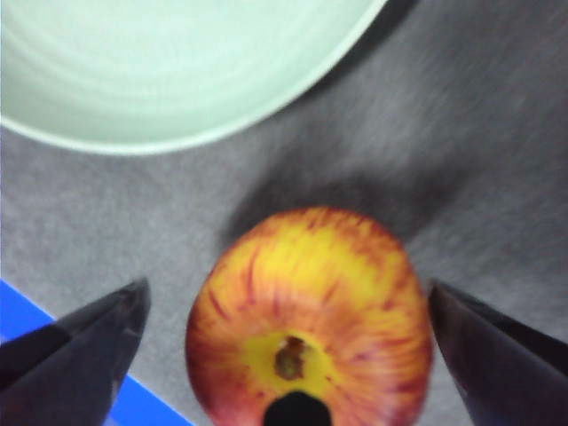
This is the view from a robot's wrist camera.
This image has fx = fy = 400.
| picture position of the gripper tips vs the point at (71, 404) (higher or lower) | higher |
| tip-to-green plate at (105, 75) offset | 69 mm left, 66 mm up, 43 mm forward |
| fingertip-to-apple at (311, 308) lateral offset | 5 mm right |
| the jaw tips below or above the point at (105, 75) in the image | below |
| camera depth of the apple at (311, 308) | 96 mm |
